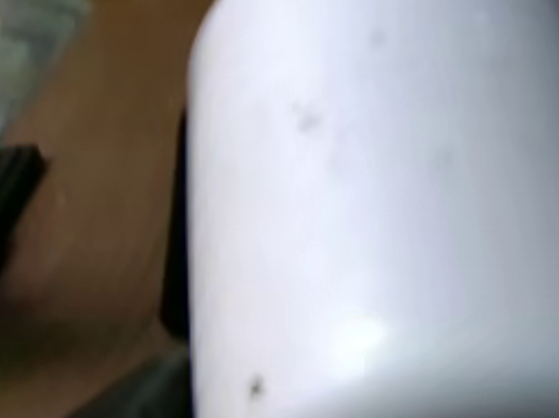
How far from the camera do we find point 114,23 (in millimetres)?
945

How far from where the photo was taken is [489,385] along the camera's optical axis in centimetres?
6.8

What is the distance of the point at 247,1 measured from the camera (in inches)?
4.20

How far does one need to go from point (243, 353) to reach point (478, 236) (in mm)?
28

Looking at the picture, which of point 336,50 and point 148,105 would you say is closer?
point 336,50

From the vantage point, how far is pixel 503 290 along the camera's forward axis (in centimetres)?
7.2

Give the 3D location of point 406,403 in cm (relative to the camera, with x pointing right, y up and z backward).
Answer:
(1.2, -1.8, -6.9)

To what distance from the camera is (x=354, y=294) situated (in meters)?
0.08

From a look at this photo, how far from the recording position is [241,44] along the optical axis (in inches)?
4.05

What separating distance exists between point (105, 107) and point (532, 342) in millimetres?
753

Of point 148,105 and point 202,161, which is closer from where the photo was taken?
point 202,161

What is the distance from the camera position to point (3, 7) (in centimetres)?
105.1

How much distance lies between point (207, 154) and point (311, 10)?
0.078ft

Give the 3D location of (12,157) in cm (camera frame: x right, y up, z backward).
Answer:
(-23.0, 4.9, -70.6)

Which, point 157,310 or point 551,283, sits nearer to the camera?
point 551,283

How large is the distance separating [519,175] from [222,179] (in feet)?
0.12

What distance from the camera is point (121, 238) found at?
62.2 cm

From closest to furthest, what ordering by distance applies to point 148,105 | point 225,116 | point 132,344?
point 225,116 → point 132,344 → point 148,105

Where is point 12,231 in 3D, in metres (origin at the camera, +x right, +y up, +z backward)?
(-0.211, -0.016, -0.654)

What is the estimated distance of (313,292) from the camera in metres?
0.08

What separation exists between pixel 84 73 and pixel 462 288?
82.8cm

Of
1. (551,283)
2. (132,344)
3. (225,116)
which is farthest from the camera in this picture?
(132,344)

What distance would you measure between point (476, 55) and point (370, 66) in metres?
0.01
